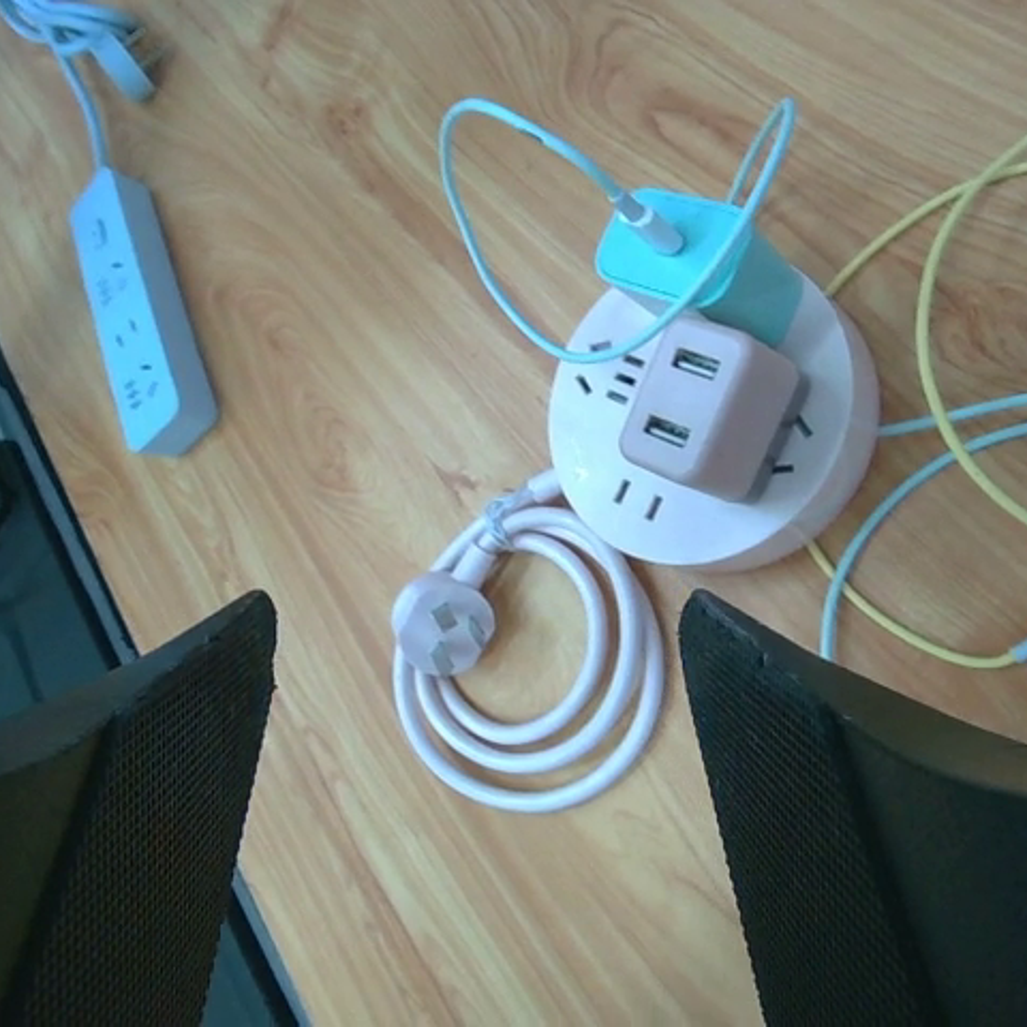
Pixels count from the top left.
In a depth map where nearer surfaces are rendered brighter, which of the socket near (155, 364) or the teal plug near (754, 294) would appear brighter?
the teal plug
If this photo were printed on clear film and viewed from the front, would the socket near (155, 364) be on the right or left of the teal plug near (754, 294)?
left
If this photo were mirrored left-to-right, would the socket near (155, 364) then appear to the left of the teal plug near (754, 294)?
no
